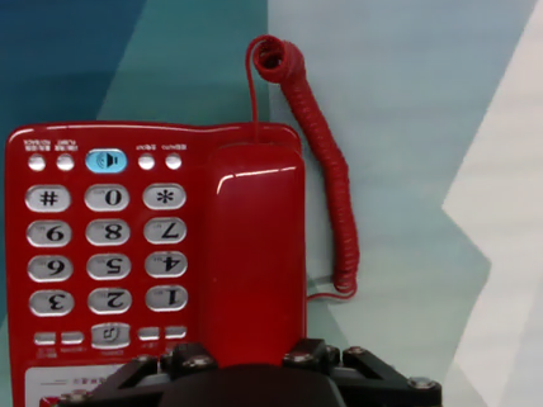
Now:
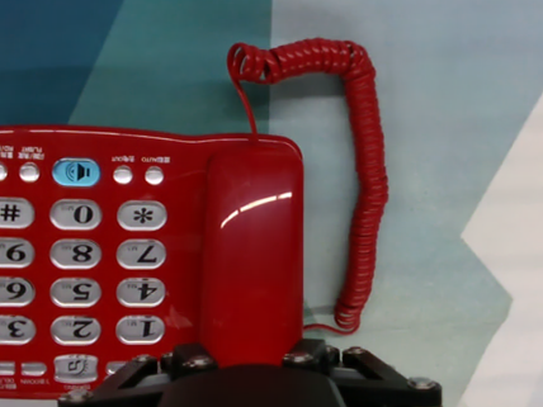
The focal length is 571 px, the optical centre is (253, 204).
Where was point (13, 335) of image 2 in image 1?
[53, 308]
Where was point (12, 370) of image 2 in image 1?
[52, 340]
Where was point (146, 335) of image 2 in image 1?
[172, 303]
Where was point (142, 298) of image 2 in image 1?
[167, 270]
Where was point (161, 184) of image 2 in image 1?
[180, 168]
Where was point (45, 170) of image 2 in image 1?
[78, 160]
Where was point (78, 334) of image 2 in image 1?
[111, 304]
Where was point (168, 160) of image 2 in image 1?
[184, 147]
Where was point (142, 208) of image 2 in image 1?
[164, 190]
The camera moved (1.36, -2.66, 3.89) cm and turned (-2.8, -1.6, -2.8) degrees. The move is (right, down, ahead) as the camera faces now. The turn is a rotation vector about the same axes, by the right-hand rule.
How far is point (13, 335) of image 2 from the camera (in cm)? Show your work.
Same point in image 1: (53, 308)
Lens distortion: small
Corrected for the turn = (53, 308) rotated by (2.8, 1.6, 2.8) degrees = (68, 269)
Parallax in y = 269 − 335 = -66 px
Pixels from centre = 269 − 204 = 65 px
Depth = (focal length × move down − pixels from centre × move ahead) / parallax = (571 × (-2.66) − 65 × 3.89) / (-66) = (-1518.86 − 252.85) / (-66) = -1771.71 / (-66) = 26.8 cm
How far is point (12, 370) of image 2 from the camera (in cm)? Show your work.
Same point in image 1: (52, 340)
Lens distortion: small
Corrected for the turn = (52, 340) rotated by (2.8, 1.6, 2.8) degrees = (66, 300)
Parallax in y = 300 − 370 = -70 px
Pixels from centre = 300 − 204 = 96 px
Depth = (focal length × move down − pixels from centre × move ahead) / parallax = (571 × (-2.66) − 96 × 3.89) / (-70) = (-1518.86 − 373.44) / (-70) = -1892.3 / (-70) = 27.0 cm
